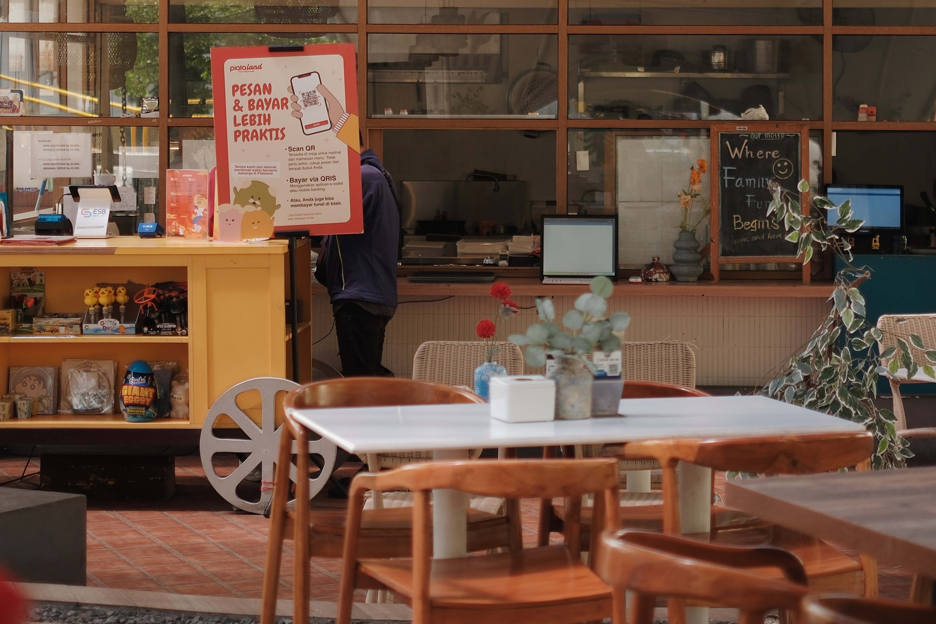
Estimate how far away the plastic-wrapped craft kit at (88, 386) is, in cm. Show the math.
Endpoints: (60, 383), (115, 383)
Actual size ~ 22.5 cm
Size in the image = 115 - 60 = 55 px
Focal length ~ 2370 px
Distance = focal length * actual size / size in the image = 2370 * 22.5 / 55 = 969.5 cm
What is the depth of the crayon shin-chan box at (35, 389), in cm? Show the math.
Endpoints: (8, 390), (57, 390)
Actual size ~ 21.1 cm
Size in the image = 57 - 8 = 49 px
Distance = focal length * actual size / size in the image = 2370 * 21.1 / 49 = 1020.6 cm
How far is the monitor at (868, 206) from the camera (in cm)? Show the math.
Endpoints: (827, 196), (901, 197)
Actual size ~ 34.9 cm
Size in the image = sqrt((901 - 827)**2 + (197 - 196)**2) = 74 px
Distance = focal length * actual size / size in the image = 2370 * 34.9 / 74 = 1117.7 cm
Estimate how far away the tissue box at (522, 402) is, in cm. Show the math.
Endpoints: (489, 399), (554, 399)
Actual size ~ 15.4 cm
Size in the image = 554 - 489 = 65 px
Distance = focal length * actual size / size in the image = 2370 * 15.4 / 65 = 561.5 cm
